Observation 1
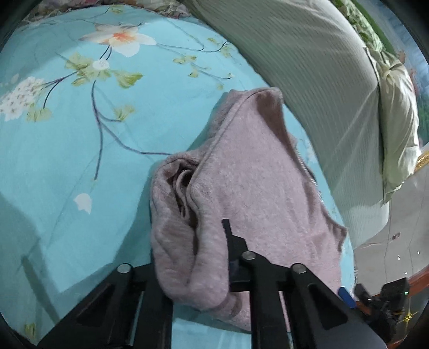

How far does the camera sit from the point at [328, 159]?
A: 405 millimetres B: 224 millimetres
A
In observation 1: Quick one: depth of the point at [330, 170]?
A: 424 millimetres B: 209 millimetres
A
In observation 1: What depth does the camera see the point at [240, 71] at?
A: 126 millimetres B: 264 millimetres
B
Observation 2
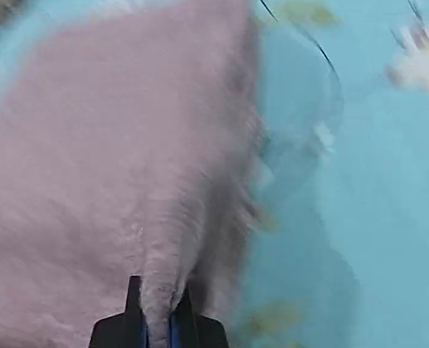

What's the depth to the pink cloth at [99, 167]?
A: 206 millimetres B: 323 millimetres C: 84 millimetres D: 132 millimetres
A
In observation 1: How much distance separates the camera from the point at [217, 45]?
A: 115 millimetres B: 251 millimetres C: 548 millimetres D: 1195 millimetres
B
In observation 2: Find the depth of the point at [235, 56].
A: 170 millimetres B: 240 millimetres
B
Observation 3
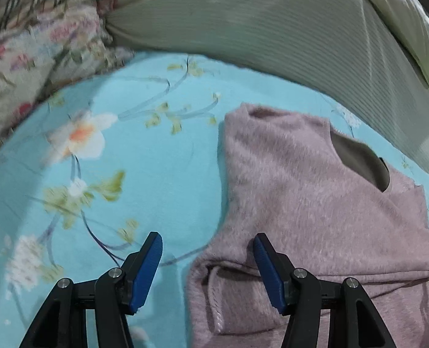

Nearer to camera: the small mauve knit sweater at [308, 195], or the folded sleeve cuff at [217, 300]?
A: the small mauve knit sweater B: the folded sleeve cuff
B
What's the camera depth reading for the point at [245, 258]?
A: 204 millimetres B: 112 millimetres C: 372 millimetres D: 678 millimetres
B
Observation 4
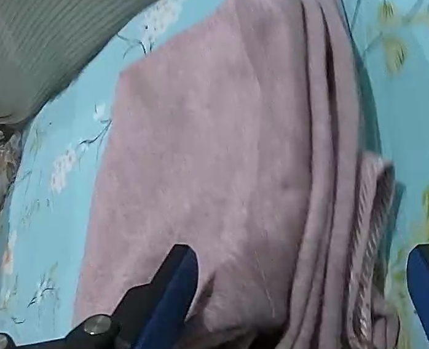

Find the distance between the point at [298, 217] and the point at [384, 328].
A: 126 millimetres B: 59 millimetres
B
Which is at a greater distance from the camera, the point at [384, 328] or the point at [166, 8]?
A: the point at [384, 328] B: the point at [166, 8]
B
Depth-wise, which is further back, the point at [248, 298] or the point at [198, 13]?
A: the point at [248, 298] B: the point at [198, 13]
B
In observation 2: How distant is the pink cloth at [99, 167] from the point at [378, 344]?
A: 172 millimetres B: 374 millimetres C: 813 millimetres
A
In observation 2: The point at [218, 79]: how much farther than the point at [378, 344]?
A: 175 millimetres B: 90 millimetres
B
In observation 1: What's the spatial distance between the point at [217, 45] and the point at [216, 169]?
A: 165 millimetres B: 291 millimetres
B
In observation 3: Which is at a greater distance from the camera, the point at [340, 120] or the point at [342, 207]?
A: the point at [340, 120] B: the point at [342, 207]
A
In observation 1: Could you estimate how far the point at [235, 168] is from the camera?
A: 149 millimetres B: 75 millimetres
A
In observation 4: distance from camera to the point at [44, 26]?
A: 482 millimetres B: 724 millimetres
A
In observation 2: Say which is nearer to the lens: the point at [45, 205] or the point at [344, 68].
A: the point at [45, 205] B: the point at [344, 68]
A
